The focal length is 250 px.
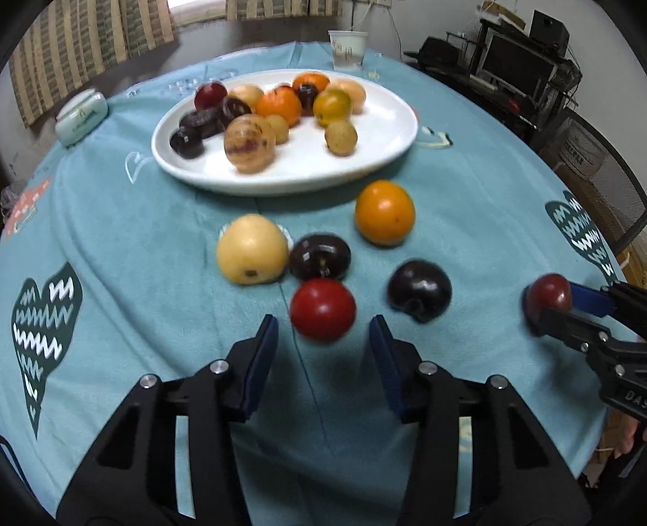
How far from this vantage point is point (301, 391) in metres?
0.11

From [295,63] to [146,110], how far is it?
0.30m

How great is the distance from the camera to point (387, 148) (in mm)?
196

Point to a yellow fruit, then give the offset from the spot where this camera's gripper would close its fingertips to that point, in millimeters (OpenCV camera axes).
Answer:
[252, 249], offset (-35, -38, -12)

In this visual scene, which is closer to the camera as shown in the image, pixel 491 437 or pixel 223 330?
pixel 491 437

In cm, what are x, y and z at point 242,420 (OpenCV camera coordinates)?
(-2.5, 5.1, 6.2)

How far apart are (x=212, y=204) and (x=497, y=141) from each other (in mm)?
342

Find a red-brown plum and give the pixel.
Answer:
[548, 295]

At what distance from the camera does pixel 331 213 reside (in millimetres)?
165

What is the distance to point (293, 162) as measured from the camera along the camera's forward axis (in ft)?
0.62

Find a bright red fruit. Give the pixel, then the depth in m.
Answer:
(322, 310), 0.103 m

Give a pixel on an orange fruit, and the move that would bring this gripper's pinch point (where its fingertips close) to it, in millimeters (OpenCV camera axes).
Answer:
(384, 213), offset (34, -59, 4)

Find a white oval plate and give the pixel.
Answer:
(376, 142)

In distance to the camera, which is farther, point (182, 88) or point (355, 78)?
point (182, 88)

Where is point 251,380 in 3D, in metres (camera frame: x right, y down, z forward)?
(-0.024, 0.040, 0.072)

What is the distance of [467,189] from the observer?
19.0 centimetres

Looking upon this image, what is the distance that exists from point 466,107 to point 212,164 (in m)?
0.37

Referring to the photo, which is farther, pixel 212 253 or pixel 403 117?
pixel 403 117

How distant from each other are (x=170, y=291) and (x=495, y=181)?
0.30 metres

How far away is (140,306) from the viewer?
0.12 metres

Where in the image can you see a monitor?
[522, 69]

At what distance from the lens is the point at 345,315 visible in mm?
105

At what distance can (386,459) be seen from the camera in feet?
0.28
